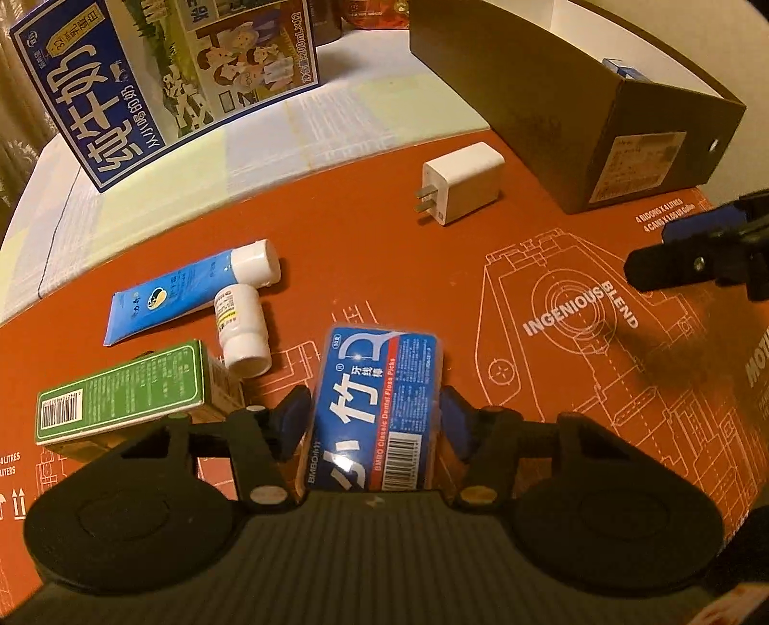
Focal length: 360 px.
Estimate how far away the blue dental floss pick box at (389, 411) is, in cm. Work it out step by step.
Real span ≈ 5.0 cm
Edges: (314, 404), (439, 417)
Apparent span = √((439 − 314)² + (417 − 404)²) = 126 px
Distance from the camera = focal length × real span / apparent span = 360 × 5.0 / 126 = 14.3 cm
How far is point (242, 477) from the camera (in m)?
0.066
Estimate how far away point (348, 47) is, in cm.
41.6
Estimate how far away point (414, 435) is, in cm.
13.1
